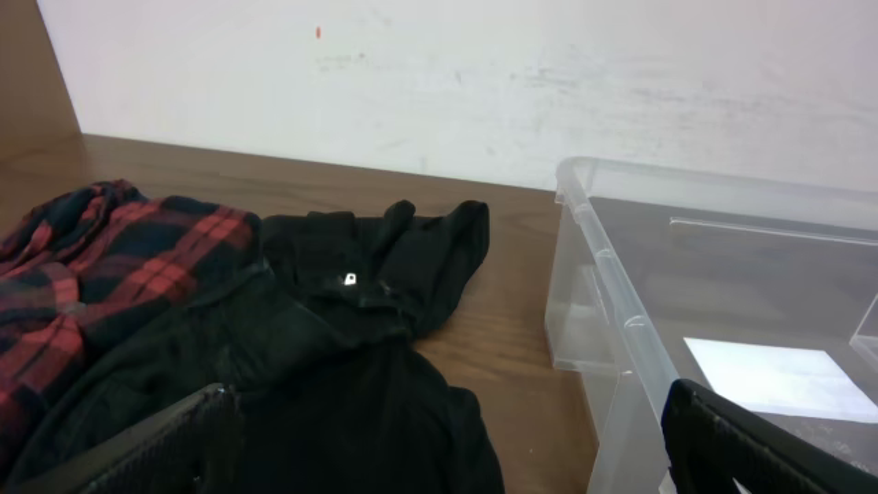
Exercise: find the lateral displacement from the fingertips to the cloth at (288, 330). Answer in a sentence.

In the left-right direction, the cloth at (288, 330) is displaced from the claw by 8.6 cm left.

Should you shift left or right to be lined up with the plaid shirt at (111, 253)? Answer in a sentence.

Relative to the end effector, the plaid shirt at (111, 253) falls on the left.

